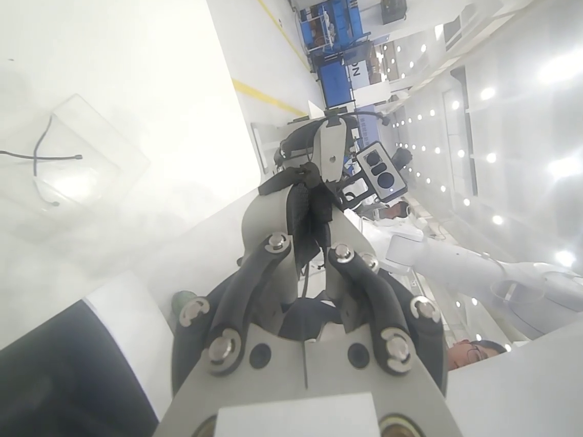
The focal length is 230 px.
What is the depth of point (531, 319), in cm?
37.6
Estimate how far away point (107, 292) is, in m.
0.54
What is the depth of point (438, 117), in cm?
623.3
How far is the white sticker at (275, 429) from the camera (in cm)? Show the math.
Physical size ≈ 3.4 cm
Endpoints: (215, 429), (378, 429)
Apparent size = 378 - 215 = 163 px
Depth = focal length * physical size / apparent size = 230 * 3.4 / 163 = 4.8 cm
